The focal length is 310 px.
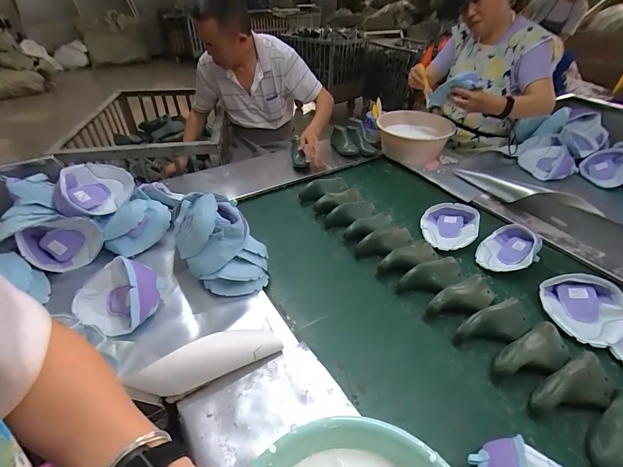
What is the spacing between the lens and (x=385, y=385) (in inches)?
23.35

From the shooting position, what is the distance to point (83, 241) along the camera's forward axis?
75.7cm

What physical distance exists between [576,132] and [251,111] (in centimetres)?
137.8

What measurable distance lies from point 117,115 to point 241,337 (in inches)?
63.18

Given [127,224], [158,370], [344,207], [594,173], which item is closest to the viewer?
[158,370]

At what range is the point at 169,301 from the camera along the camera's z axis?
69.8 centimetres

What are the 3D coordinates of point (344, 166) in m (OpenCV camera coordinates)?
(0.136, -0.275, 1.268)

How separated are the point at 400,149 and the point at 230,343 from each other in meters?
1.05

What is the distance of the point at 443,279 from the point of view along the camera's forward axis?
764mm

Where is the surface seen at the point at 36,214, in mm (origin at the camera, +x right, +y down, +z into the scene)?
(-645, -44, 730)

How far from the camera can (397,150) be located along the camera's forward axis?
1.29m

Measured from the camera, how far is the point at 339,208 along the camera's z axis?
0.96 metres

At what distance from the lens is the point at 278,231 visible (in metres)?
0.95

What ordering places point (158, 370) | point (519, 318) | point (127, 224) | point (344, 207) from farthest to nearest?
point (344, 207), point (127, 224), point (519, 318), point (158, 370)

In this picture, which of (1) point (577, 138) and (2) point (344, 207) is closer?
(2) point (344, 207)

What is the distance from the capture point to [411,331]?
0.69 metres

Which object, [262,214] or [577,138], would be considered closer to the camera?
[262,214]

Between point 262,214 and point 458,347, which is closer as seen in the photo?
point 458,347

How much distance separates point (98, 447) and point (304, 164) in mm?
1040

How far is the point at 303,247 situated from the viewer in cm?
89.8

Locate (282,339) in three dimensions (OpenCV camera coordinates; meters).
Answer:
(-0.060, 0.217, 0.633)

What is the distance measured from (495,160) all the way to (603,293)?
723 millimetres

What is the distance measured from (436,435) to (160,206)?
2.708 feet
